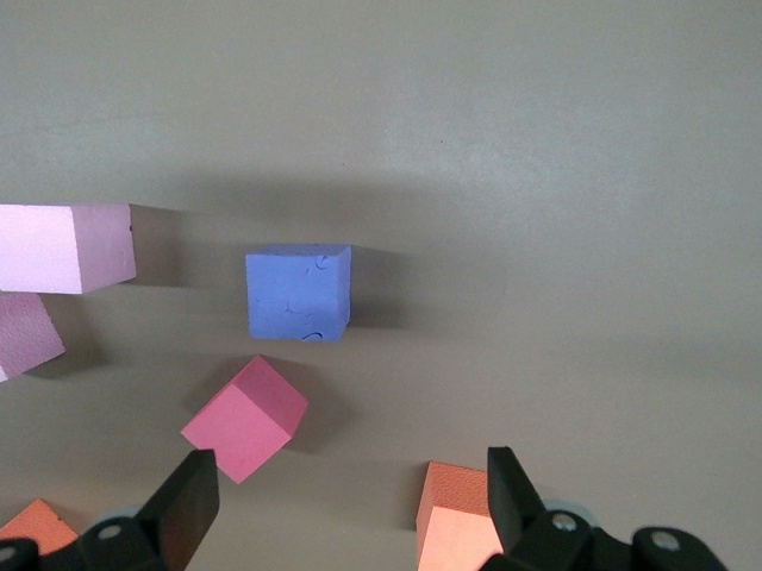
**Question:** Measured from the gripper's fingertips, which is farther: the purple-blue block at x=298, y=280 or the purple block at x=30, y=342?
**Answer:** purple block

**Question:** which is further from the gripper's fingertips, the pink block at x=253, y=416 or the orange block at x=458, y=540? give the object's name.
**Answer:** orange block

